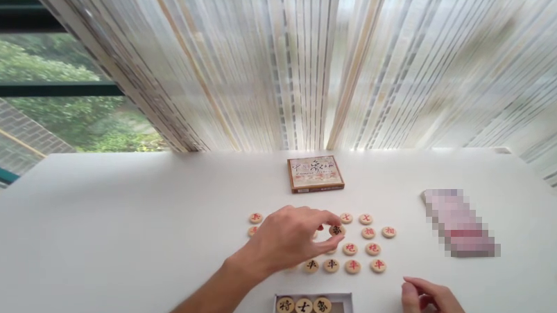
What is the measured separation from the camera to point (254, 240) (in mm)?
260

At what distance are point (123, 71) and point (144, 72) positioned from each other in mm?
37

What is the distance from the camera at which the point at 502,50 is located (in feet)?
1.076

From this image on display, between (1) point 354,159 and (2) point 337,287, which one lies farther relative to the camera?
(1) point 354,159

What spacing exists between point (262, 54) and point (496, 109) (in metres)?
0.491

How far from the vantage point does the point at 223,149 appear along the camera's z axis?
615 millimetres

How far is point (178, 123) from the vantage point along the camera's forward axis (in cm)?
52.0

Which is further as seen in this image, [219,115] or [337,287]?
[219,115]

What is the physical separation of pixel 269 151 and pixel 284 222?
372mm

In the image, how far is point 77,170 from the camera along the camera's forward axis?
607mm

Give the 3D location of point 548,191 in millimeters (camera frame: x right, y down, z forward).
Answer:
(607, 99, 399)

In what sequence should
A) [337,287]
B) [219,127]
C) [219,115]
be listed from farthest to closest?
[219,127] → [219,115] → [337,287]

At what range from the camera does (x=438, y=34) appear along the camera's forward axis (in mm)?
314

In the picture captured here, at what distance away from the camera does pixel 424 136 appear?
1.718 feet

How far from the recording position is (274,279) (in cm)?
32.3

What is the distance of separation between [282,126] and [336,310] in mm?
472

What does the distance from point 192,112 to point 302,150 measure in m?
0.284

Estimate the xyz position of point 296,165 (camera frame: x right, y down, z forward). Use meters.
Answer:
(0.044, 0.028, 0.508)

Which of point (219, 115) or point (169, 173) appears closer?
point (219, 115)

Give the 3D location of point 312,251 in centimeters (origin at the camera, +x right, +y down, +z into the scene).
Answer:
(4.2, 15.9, 25.2)

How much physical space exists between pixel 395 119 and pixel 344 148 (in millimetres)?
153

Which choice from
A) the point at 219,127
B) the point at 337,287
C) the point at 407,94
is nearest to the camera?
the point at 337,287

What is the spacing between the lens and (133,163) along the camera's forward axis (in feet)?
1.965
